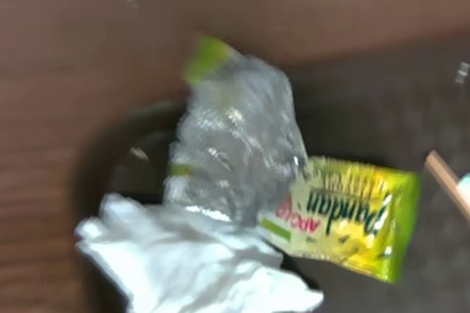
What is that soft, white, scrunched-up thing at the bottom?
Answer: A crumpled tissue
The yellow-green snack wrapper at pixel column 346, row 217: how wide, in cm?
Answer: The true width of the yellow-green snack wrapper at pixel column 346, row 217 is 7.0 centimetres.
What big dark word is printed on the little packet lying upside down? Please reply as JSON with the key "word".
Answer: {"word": "Pandan"}
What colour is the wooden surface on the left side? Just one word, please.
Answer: Brown
